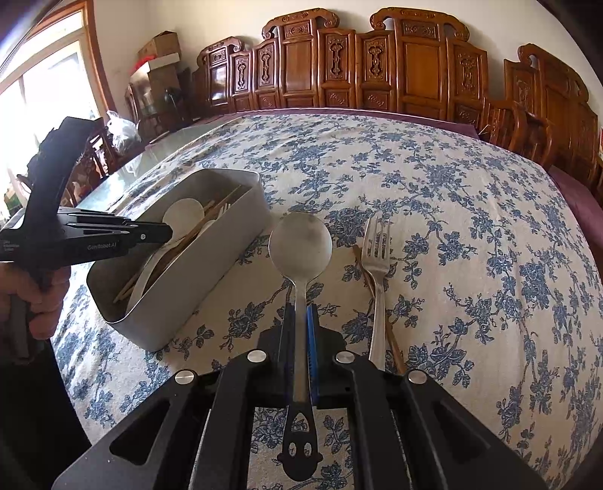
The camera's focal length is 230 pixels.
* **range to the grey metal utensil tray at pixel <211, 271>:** 199 mm
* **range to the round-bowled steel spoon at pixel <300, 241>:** 156 mm
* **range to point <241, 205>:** 209 mm
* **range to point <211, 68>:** 1296 mm
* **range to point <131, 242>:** 152 mm
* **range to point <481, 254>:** 186 mm
